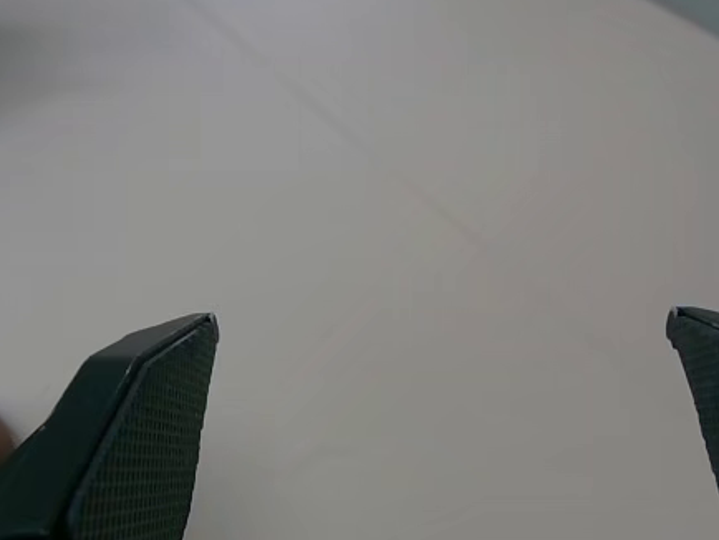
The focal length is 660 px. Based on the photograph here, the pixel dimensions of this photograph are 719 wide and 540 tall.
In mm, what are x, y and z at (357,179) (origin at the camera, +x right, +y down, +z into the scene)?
(-1, -57, 412)

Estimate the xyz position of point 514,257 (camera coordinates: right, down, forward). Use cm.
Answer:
(9.2, -0.7, 38.4)

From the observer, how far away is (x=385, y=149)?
1.427 feet

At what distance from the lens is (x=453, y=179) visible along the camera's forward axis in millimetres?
425

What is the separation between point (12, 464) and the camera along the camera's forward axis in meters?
0.06

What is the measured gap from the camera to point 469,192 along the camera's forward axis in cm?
41.8

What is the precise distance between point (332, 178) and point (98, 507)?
1.167ft

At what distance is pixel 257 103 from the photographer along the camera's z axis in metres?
0.45

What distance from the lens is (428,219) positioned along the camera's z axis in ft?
1.30

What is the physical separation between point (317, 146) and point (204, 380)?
343 millimetres

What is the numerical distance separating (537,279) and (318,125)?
0.18 meters

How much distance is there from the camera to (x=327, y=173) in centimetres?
41.1

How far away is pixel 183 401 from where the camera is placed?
0.09 m

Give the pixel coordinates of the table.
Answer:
(398,267)
